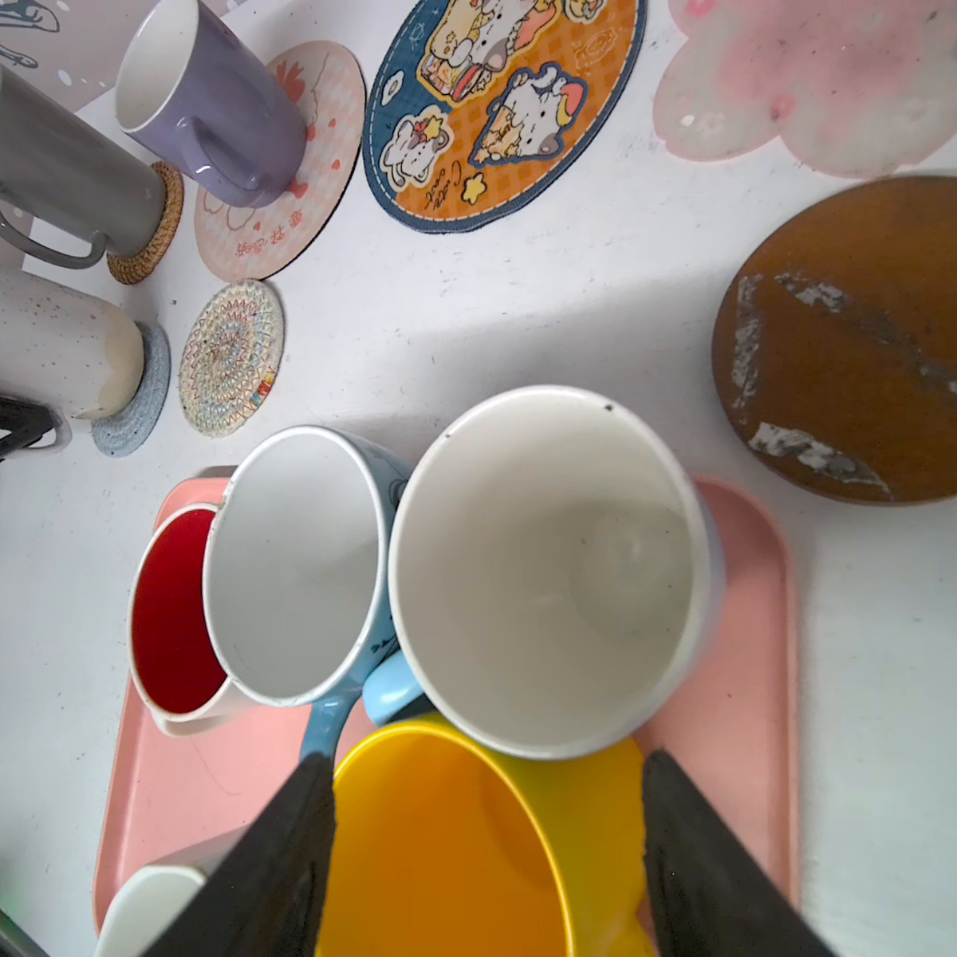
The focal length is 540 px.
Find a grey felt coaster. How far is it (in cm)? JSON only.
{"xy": [119, 433], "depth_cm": 43.2}
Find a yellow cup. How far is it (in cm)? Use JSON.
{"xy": [465, 865], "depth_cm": 19.9}
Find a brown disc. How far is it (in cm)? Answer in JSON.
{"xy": [911, 336], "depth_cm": 18.0}
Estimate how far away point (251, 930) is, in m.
0.064
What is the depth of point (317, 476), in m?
0.202
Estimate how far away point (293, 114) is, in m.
0.369
